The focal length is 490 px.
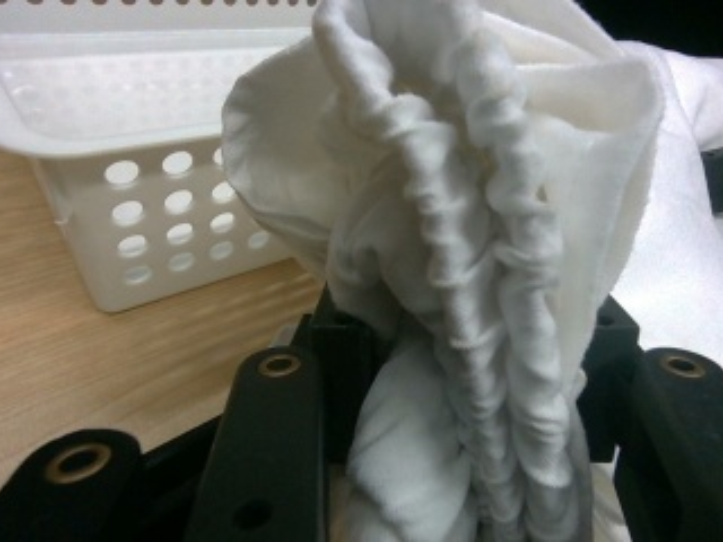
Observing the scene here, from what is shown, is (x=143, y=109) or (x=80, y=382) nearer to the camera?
(x=80, y=382)

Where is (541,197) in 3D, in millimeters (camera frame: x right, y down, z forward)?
(24, -10, 63)

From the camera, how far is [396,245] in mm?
73

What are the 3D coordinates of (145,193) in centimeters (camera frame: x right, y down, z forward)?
(-6.1, -2.2, 14.4)

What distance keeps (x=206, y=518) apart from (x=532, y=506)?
1.71 inches

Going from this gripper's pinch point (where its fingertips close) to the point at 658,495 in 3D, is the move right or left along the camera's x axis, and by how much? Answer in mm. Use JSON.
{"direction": "right", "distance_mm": 18}

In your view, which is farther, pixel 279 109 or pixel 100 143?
pixel 100 143

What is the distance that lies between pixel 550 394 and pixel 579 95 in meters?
0.04

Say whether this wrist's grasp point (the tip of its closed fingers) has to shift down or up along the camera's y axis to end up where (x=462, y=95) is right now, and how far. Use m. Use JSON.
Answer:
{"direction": "up", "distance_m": 0.029}

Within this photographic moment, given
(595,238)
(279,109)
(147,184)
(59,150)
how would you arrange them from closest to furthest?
(595,238) < (279,109) < (59,150) < (147,184)

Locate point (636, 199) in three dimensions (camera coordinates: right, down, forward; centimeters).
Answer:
(3.9, -1.0, 6.5)

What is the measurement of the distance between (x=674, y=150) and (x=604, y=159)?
4.43 inches

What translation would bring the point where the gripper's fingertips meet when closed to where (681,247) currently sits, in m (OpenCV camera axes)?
(0.068, -0.013, 0.016)

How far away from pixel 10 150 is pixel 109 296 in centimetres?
6.9

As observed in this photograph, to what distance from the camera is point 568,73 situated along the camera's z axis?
2.52 inches

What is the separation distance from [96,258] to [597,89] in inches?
5.81

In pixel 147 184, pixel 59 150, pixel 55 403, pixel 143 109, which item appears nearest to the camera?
pixel 59 150

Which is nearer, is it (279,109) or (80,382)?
(279,109)

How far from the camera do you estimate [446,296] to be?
65mm

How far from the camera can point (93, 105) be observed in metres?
0.25

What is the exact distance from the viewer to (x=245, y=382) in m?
0.07

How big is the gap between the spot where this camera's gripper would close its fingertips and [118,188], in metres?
0.09

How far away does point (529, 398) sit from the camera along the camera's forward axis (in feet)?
0.21

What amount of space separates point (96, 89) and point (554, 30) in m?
0.26

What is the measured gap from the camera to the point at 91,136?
0.24 metres

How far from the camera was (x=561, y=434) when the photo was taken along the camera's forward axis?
0.209 ft

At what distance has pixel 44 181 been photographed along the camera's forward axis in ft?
0.43
